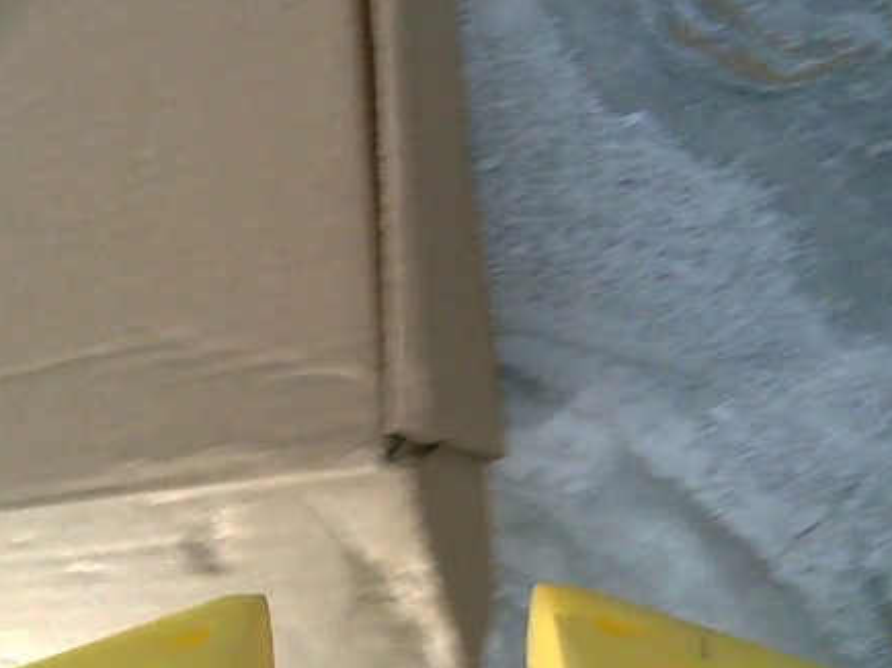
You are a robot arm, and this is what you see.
left/right shift for the box at (x=113, y=330) (centimetres) ... 5.2 to the left
the box at (x=113, y=330) forward offset from the gripper tips along the gripper's pointing direction (centimetres) ... 6.4
